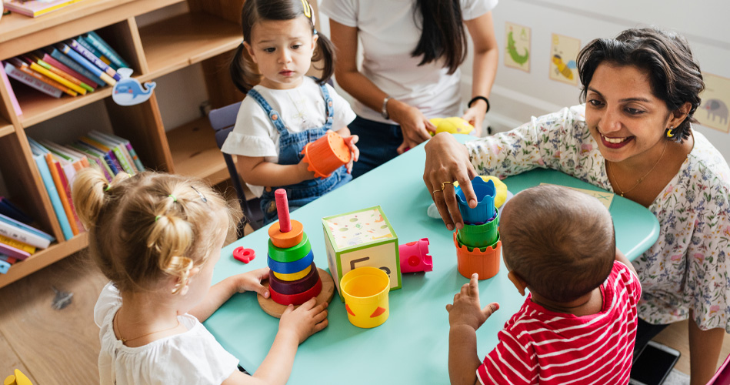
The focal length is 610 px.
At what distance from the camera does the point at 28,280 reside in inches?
96.4

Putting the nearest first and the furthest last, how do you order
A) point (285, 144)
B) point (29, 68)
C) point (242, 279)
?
point (242, 279) < point (285, 144) < point (29, 68)

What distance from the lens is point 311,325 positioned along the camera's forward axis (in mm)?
1120

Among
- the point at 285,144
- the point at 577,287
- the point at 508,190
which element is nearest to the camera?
the point at 577,287

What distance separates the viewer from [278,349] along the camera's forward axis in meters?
1.07

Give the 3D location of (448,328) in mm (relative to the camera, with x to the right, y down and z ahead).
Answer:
(152, 249, 1111)

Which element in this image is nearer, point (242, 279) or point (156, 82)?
point (242, 279)

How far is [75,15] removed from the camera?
2072 millimetres

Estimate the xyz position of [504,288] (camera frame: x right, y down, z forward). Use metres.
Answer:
(0.27, 0.19, 1.19)

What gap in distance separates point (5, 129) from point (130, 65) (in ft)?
1.69

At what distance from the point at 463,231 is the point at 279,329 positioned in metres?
0.40

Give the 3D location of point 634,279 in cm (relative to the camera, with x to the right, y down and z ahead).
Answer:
(49, 16, 110)

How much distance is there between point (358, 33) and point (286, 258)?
4.12 ft

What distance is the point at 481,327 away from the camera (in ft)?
3.63

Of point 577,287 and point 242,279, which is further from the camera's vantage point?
point 242,279

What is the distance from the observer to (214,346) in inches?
41.3

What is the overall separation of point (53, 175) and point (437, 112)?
1.45 m

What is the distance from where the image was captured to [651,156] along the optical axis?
1.41 metres

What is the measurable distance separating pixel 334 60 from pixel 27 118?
3.65ft

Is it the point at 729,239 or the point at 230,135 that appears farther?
the point at 230,135

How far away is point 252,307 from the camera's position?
3.96ft

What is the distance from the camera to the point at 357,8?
6.86 feet

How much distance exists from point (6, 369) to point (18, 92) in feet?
3.30
